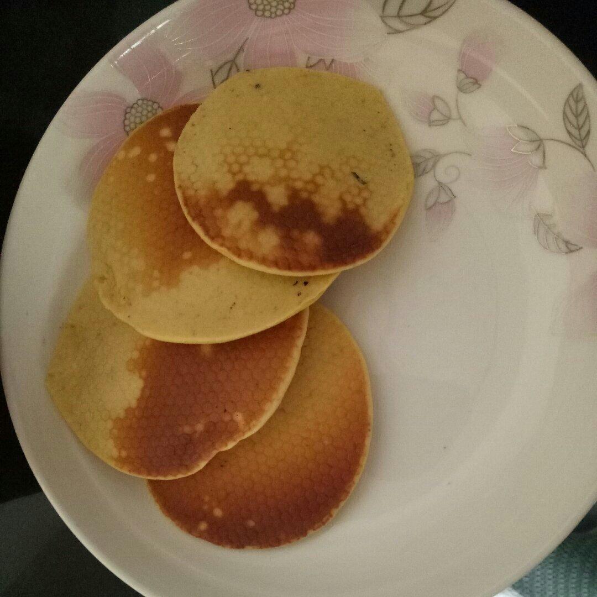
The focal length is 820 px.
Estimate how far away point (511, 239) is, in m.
0.298
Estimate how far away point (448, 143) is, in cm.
30.1
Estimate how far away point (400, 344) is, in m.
0.302
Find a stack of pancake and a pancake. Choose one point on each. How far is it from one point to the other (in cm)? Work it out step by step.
Stack of pancake: at (236, 304), depth ≈ 28.1 cm
Pancake: at (166, 389), depth ≈ 29.1 cm
Offset in the image plane ≈ 4.0 cm
Depth offset = 29.1 - 28.1 = 1.0 cm
Straight-line distance = √(offset in the image plane² + depth offset²) = √(4.0² + 1.0²) = 4.1 cm
